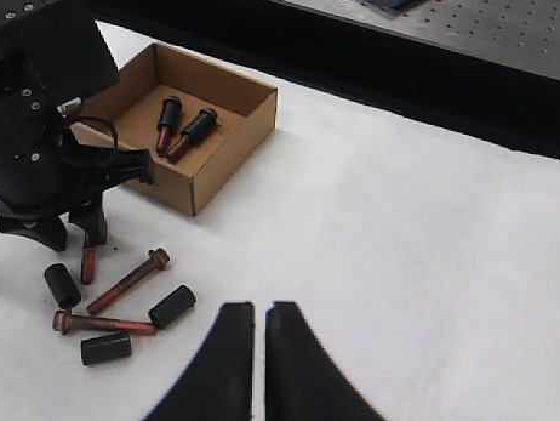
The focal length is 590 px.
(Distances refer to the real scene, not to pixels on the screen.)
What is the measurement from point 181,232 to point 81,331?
0.115 metres

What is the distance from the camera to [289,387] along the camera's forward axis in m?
0.087

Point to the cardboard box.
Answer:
[233,127]

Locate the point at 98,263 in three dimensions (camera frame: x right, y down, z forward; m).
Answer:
(-0.147, 0.043, 0.481)

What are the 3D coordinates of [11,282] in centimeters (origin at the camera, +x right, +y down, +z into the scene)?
(-21.1, 5.6, 46.6)

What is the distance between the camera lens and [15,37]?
0.311m

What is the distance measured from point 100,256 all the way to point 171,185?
83 mm

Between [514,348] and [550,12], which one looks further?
[550,12]

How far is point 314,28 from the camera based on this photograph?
667 millimetres

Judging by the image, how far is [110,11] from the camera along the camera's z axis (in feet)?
2.518

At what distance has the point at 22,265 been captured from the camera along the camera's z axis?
47.6 centimetres

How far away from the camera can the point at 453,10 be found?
663 mm

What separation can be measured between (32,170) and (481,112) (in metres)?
0.471

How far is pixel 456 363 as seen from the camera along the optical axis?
1.455ft

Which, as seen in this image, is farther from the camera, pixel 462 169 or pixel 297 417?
pixel 462 169

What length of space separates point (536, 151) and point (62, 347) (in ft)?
1.609

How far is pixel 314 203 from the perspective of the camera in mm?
535

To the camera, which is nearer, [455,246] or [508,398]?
[508,398]
